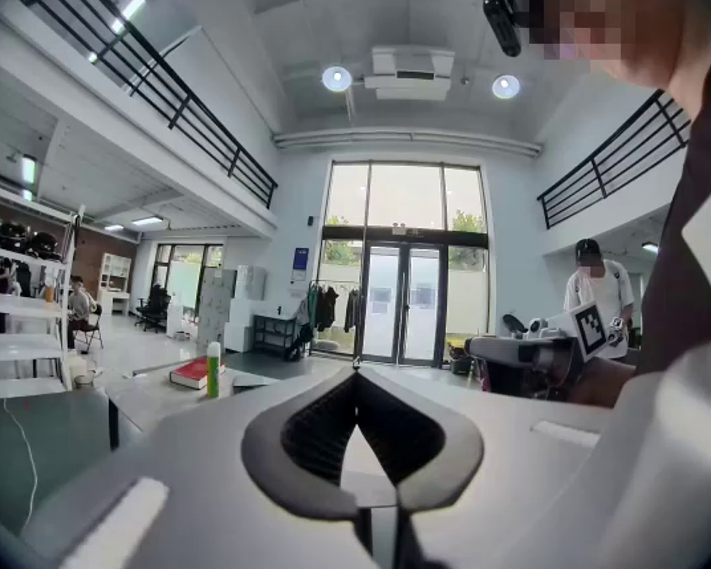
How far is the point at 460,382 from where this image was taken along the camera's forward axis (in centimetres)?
288.7

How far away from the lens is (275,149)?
3968mm

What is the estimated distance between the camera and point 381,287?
3922 millimetres

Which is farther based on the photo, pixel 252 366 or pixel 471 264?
pixel 471 264

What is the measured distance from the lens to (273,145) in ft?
12.721

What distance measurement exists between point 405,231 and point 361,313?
186.8cm

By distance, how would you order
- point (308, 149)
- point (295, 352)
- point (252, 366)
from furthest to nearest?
point (308, 149), point (295, 352), point (252, 366)

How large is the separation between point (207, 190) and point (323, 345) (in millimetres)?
3439

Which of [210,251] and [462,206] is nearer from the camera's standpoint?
[462,206]

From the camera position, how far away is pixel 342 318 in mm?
3916

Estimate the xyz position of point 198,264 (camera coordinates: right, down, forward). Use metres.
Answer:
(-4.204, -0.465, 4.490)

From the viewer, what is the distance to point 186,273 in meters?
4.505

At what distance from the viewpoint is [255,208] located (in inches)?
127.42

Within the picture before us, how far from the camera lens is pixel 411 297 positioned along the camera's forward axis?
3818mm

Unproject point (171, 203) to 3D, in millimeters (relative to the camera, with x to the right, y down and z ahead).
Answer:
(-3483, -1462, 2760)

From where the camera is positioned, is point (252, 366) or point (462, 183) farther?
point (462, 183)

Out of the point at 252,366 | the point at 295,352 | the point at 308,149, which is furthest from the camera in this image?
the point at 308,149

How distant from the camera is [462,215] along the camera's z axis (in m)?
3.790

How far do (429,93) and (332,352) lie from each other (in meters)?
5.453

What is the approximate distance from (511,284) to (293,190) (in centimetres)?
492.1

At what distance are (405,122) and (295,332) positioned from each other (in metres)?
5.082

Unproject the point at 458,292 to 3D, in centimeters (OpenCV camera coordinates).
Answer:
(202.4, 17.9, 368.8)

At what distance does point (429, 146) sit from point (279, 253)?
408.2 centimetres
